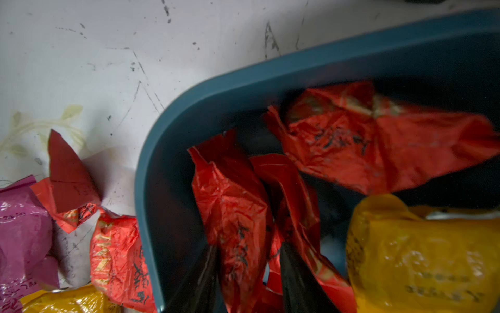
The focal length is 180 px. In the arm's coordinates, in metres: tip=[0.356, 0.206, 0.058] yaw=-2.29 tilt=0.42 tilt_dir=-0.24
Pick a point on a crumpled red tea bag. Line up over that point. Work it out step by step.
Crumpled red tea bag: pixel (237, 206)
Spot straight below the gripper: (248, 253)
Offset right in the picture ≈ -0.005 m
Offset up in the picture ≈ 0.027 m
Picture right, in the arm's axes = (cos(yaw), sin(yaw)) = (cos(-2.29), sin(-2.29)) = (-0.659, -0.752)
Picture up, in the arm's axes = (-sin(yaw), cos(yaw)) = (0.752, -0.659)
Move = offset right * picture right + offset up * picture up = -0.005 * (-0.659, -0.752) + 0.027 * (0.752, -0.659) = (0.024, -0.014) m
Goal = tip + move = (0.356, 0.206) + (0.024, -0.014) = (0.380, 0.192) m
Distance to move = sqrt(0.024^2 + (-0.014)^2) = 0.028 m
Lined up to begin with (within 0.02 m)? 0.028 >= 0.02, so no
